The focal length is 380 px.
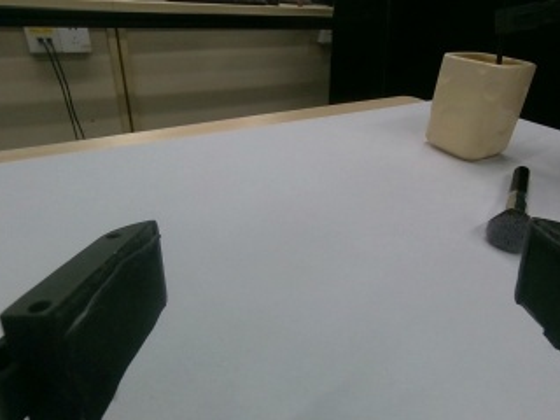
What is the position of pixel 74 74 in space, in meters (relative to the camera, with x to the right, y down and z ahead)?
(-0.685, -0.454, 1.306)

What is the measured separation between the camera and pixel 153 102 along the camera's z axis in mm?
1514

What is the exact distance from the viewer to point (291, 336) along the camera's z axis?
20.7 cm

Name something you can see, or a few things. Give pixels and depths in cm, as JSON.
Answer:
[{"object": "cup", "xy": [480, 104], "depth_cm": 39.7}, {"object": "brush", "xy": [511, 212], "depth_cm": 28.6}]

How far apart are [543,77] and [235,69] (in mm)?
1152

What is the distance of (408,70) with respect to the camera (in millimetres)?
1424

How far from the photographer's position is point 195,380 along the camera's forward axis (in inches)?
7.23

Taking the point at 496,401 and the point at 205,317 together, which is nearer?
the point at 496,401

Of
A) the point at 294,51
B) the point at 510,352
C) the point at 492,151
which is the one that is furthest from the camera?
the point at 294,51

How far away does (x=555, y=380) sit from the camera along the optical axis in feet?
0.61

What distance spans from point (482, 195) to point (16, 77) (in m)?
1.39

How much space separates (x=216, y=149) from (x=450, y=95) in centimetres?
27.3

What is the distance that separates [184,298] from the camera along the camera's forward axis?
0.23m

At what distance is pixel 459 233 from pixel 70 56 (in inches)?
54.41

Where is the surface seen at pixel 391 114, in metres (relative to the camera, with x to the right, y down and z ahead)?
(0.174, -0.149, 0.584)

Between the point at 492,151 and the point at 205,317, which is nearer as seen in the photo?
the point at 205,317

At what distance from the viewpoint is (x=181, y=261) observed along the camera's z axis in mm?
259

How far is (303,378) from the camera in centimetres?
18.6
